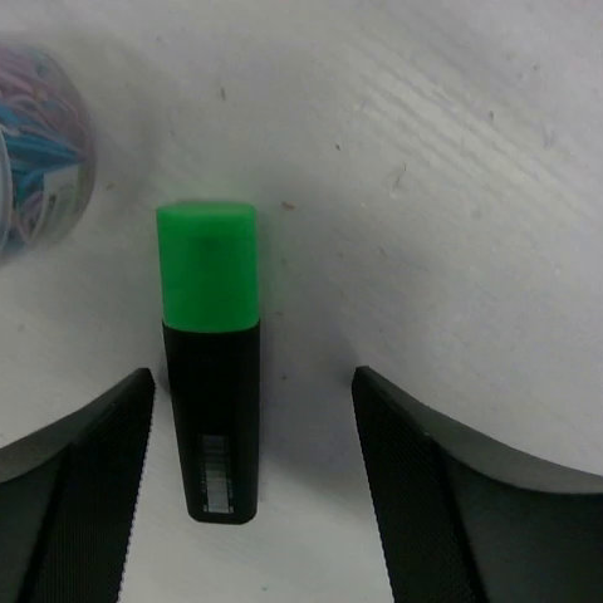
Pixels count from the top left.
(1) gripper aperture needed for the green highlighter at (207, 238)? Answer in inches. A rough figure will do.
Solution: About 1 inch.
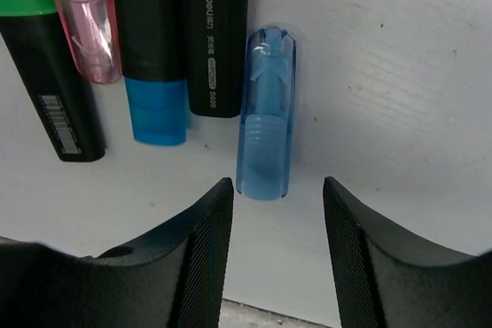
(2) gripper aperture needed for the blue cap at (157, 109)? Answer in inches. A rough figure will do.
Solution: About 1 inch.
